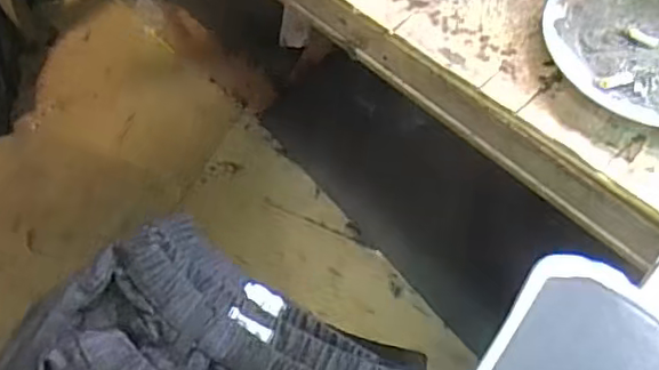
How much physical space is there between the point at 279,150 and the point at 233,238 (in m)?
0.22

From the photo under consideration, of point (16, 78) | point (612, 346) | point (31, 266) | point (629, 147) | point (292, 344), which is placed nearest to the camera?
point (612, 346)

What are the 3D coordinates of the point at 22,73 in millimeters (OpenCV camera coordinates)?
(-669, -243, 1560)

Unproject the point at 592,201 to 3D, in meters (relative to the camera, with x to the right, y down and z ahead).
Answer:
(0.228, 0.014, 0.618)

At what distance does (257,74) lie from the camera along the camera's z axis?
5.213ft

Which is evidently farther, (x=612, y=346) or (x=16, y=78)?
(x=16, y=78)

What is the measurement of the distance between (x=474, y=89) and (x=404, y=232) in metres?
0.83

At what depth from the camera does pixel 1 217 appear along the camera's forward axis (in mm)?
1408

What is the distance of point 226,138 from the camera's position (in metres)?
1.50

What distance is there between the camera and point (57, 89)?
1.56 metres

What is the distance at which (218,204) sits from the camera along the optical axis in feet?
4.69

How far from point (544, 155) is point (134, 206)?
3.222 feet

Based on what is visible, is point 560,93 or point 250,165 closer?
point 560,93

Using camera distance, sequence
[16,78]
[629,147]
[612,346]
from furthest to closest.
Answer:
[16,78]
[629,147]
[612,346]

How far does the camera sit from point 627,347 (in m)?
0.47

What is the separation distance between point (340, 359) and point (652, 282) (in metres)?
0.28

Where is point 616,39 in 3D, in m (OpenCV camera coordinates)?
(0.264, -0.134, 0.649)

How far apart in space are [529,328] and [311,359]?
0.816 ft

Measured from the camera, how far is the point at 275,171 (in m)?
1.47

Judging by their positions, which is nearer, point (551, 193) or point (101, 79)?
point (551, 193)

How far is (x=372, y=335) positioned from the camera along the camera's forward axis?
1.34 meters

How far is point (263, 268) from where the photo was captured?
4.536 feet

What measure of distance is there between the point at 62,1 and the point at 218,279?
1179mm
